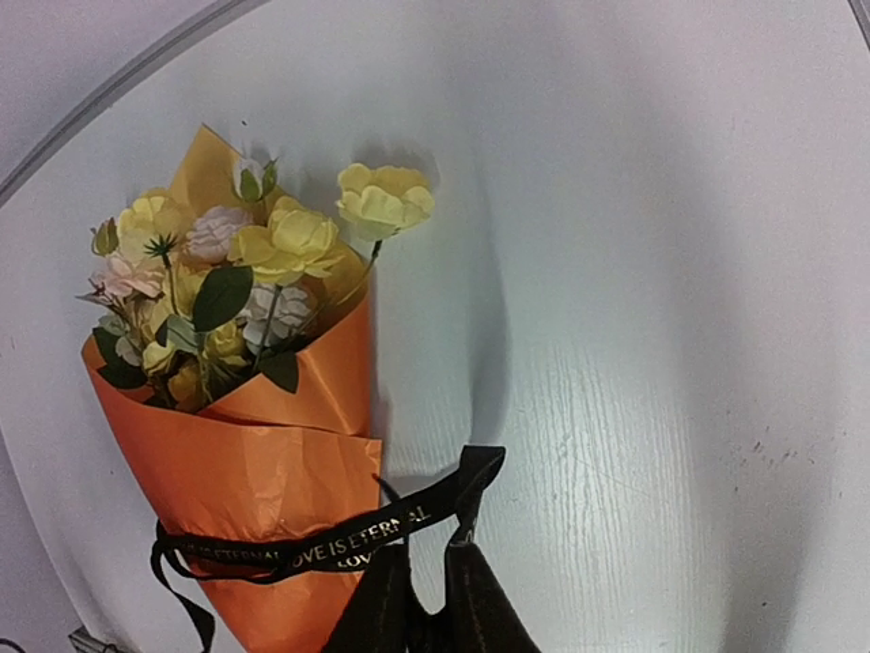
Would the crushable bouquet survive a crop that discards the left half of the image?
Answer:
No.
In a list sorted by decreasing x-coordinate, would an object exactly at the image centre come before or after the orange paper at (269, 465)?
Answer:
Before.
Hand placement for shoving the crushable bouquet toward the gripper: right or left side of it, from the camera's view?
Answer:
Left.
